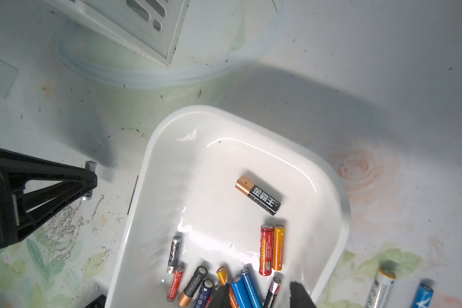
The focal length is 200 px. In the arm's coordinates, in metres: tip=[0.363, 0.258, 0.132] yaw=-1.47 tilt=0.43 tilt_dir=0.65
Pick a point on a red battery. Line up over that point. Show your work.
Red battery: pixel (267, 229)
Spot straight below the gripper: (255, 290)
Error right in the picture ≈ -0.013 m, ignoring height (the point only appears right of the landing spot because of the viewpoint)
Error up in the picture ≈ -0.011 m, ignoring height (the point only appears above the landing spot because of the viewpoint)
Picture right, in the arm's axes = (cos(yaw), sin(yaw)) = (cos(-1.47), sin(-1.47)) = (0.101, -0.995)
Picture up, in the arm's axes = (-sin(yaw), cos(yaw)) = (0.995, 0.101)
Move = error right · picture right + error up · picture up = -0.013 · (0.101, -0.995) + (-0.011) · (0.995, 0.101) = (-0.012, 0.012) m
Goal = tip + move = (0.363, 0.258) + (-0.012, 0.012) = (0.351, 0.270) m
Length of the move = √((-0.012)² + 0.012²) = 0.017 m
Lined up already (within 0.02 m)? 0.017 < 0.02, so yes
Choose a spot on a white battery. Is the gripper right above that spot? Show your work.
White battery: pixel (383, 282)
Spot straight below the gripper: (255, 290)
Error right in the picture ≈ 0.097 m
Error up in the picture ≈ -0.048 m, ignoring height (the point only appears above the landing spot because of the viewpoint)
Picture right, in the arm's axes = (cos(yaw), sin(yaw)) = (cos(-1.47), sin(-1.47)) = (0.101, -0.995)
Picture up, in the arm's axes = (-sin(yaw), cos(yaw)) = (0.995, 0.101)
Move = error right · picture right + error up · picture up = 0.097 · (0.101, -0.995) + (-0.048) · (0.995, 0.101) = (-0.038, -0.101) m
Goal = tip + move = (0.363, 0.258) + (-0.038, -0.101) = (0.325, 0.157) m
Length of the move = √((-0.038)² + (-0.101)²) = 0.108 m
Lined up (within 0.02 m)? 0.108 ≥ 0.02, so no
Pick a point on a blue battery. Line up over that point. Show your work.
Blue battery: pixel (424, 293)
Spot straight below the gripper: (255, 290)
Error right in the picture ≈ 0.133 m
Error up in the picture ≈ -0.057 m
Picture right, in the arm's axes = (cos(yaw), sin(yaw)) = (cos(-1.47), sin(-1.47)) = (0.101, -0.995)
Picture up, in the arm's axes = (-sin(yaw), cos(yaw)) = (0.995, 0.101)
Move = error right · picture right + error up · picture up = 0.133 · (0.101, -0.995) + (-0.057) · (0.995, 0.101) = (-0.043, -0.138) m
Goal = tip + move = (0.363, 0.258) + (-0.043, -0.138) = (0.320, 0.120) m
Length of the move = √((-0.043)² + (-0.138)²) = 0.145 m
Lined up already (within 0.02 m)? 0.145 ≥ 0.02, so no
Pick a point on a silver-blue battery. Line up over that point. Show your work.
Silver-blue battery: pixel (253, 294)
Spot straight below the gripper: (255, 290)
Error right in the picture ≈ -0.028 m
Error up in the picture ≈ -0.083 m
Picture right, in the arm's axes = (cos(yaw), sin(yaw)) = (cos(-1.47), sin(-1.47)) = (0.101, -0.995)
Picture up, in the arm's axes = (-sin(yaw), cos(yaw)) = (0.995, 0.101)
Move = error right · picture right + error up · picture up = -0.028 · (0.101, -0.995) + (-0.083) · (0.995, 0.101) = (-0.085, 0.019) m
Goal = tip + move = (0.363, 0.258) + (-0.085, 0.019) = (0.278, 0.277) m
Length of the move = √((-0.085)² + 0.019²) = 0.087 m
Lined up already (within 0.02 m)? 0.087 ≥ 0.02, so no
